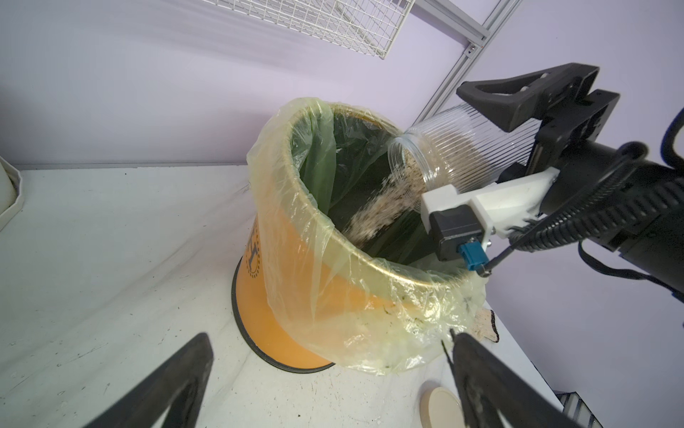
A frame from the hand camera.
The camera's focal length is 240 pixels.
The beige lid near (440, 407) — how much sideways and how much up or down to line up? I need it in m. Answer: Right: 0.169 m, then down: 0.358 m
What is the depth value of the orange bin near (281, 296)? I need it in m. Answer: 0.188 m
How far ahead of the fingertips is the beige lid near (440, 407), measured along the gripper's pointing direction? I need it in m. Answer: 0.152 m
Determine if the orange bin near (281, 296) is positioned left of the end effector. Answer: Yes
